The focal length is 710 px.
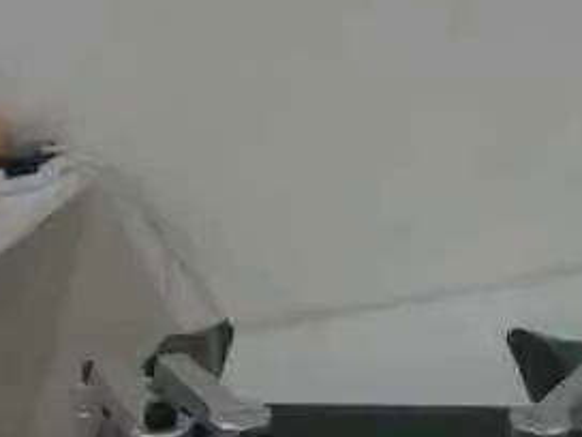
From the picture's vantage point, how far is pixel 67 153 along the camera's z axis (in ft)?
2.46

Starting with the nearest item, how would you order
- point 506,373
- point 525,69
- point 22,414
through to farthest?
point 506,373
point 525,69
point 22,414

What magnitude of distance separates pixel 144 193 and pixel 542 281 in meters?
0.42

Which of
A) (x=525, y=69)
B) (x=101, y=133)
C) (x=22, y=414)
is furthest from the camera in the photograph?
(x=22, y=414)

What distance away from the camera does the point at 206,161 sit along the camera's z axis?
0.73 metres

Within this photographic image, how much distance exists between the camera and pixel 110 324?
2.637ft

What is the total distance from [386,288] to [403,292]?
0.02 meters

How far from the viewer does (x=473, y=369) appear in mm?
593

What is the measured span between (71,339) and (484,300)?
0.46 m

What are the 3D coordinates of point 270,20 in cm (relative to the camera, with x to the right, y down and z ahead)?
(-1.9, -19.4, 68.5)

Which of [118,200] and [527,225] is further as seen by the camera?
[118,200]

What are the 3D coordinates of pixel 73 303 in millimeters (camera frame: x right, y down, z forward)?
(-237, 92, 804)

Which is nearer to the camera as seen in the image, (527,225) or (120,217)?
(527,225)

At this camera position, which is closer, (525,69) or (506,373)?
(506,373)

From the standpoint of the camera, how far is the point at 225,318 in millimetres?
778

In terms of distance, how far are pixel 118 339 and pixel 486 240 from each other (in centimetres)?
41.5

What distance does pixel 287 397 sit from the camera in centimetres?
62.8

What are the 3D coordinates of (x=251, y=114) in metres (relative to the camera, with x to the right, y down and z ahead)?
(-0.039, -0.105, 0.714)

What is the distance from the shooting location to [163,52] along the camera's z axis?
0.71 metres

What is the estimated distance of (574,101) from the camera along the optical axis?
655 mm

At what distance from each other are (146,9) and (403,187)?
1.024ft

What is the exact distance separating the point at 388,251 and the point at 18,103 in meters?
0.42

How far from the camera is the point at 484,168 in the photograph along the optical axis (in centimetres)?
68.7
